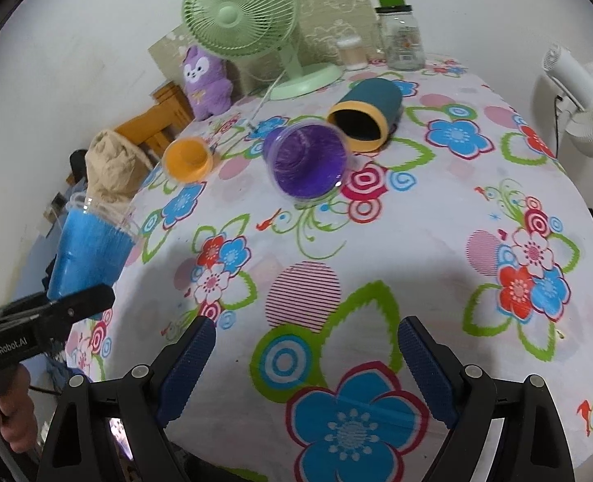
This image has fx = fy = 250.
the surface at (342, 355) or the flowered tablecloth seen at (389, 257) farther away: The flowered tablecloth seen at (389, 257)
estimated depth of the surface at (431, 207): 181 mm
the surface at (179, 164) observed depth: 350 mm
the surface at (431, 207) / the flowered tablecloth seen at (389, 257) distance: 59 mm
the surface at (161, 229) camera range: 318 mm
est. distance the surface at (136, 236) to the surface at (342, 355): 359 mm
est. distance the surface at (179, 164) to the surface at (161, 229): 108 mm
